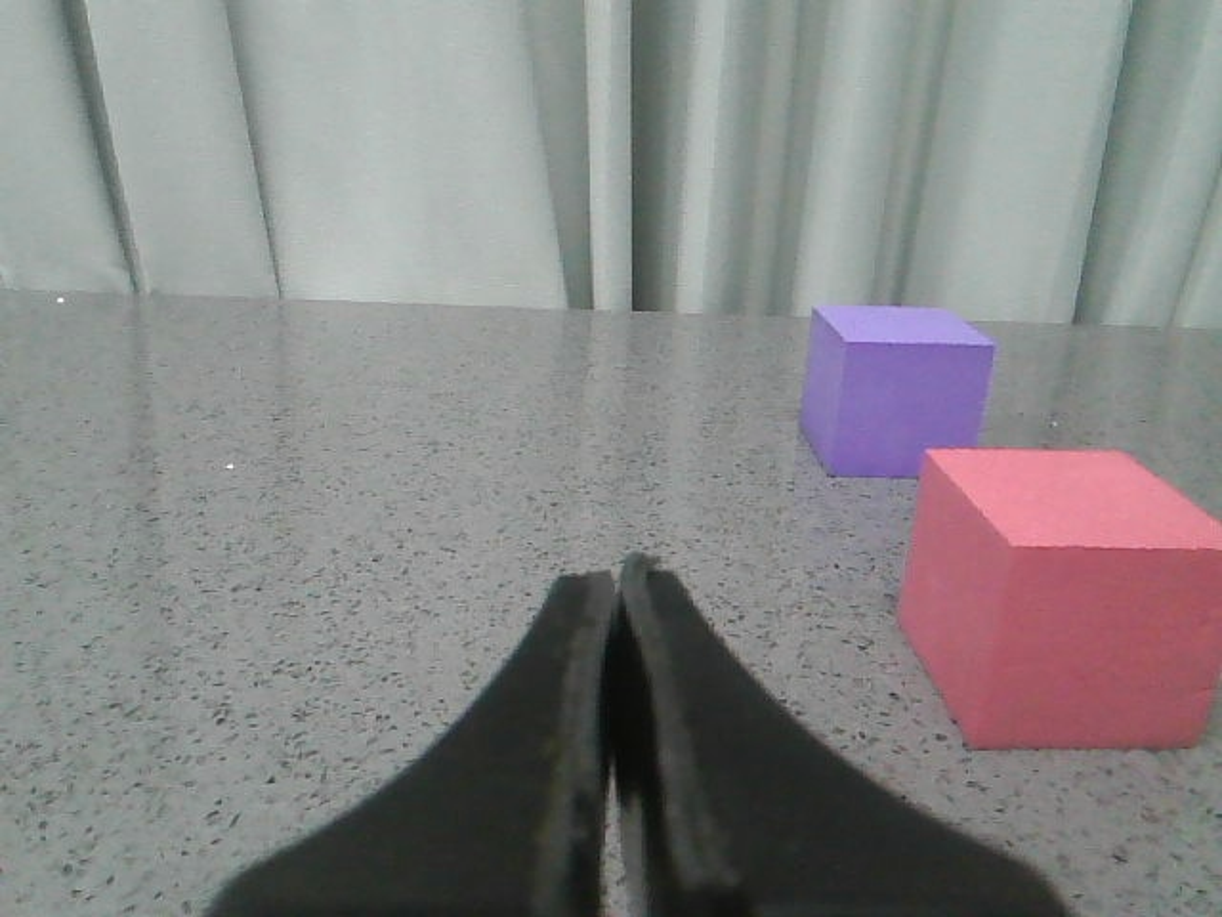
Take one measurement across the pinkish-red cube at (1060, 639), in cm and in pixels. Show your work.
Actual size ≈ 8.1 cm
Endpoints: (1060, 451), (1060, 746)
Apparent size = 746 − 451 = 295 px
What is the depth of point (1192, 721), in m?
0.24
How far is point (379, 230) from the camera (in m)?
0.64
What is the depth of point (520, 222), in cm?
63.4
